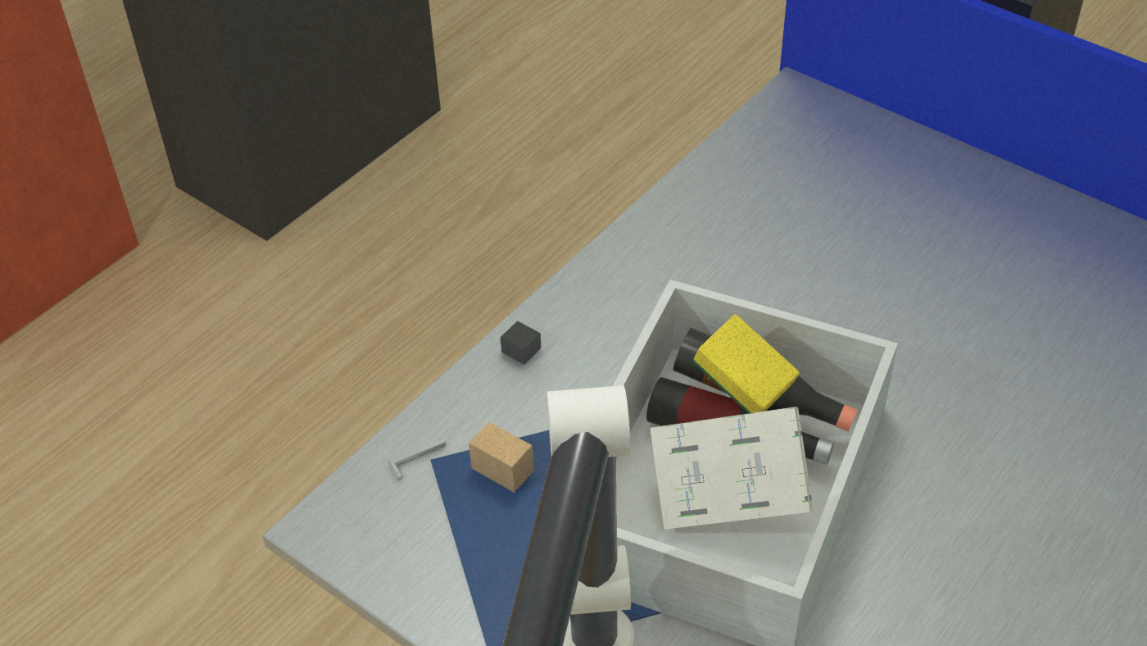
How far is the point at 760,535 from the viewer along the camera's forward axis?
177.6cm

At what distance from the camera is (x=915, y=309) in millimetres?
2036

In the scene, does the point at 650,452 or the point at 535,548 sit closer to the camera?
the point at 535,548

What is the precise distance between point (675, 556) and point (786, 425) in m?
0.219

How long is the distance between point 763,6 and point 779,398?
6.397 feet

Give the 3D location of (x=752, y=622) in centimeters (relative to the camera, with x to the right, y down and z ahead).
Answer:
(19.9, 33.3, 164.6)

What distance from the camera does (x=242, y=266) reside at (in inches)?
117.69

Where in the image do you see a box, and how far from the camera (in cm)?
[501, 457], 180.4 cm

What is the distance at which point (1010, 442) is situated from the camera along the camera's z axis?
6.143ft

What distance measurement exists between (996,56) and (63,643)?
1.716m

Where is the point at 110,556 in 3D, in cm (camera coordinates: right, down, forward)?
(-78.5, 39.5, 251.0)

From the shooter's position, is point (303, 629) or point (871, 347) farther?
point (303, 629)

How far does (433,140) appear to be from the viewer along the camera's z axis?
325.1 centimetres

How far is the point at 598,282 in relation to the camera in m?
2.086

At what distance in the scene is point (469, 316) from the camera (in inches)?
113.39

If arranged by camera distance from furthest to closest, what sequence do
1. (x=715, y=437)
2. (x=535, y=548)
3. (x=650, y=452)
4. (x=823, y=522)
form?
(x=650, y=452) → (x=715, y=437) → (x=823, y=522) → (x=535, y=548)

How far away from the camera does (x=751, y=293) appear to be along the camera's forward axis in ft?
6.773

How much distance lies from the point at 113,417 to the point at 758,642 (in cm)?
150.2

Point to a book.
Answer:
(732, 468)
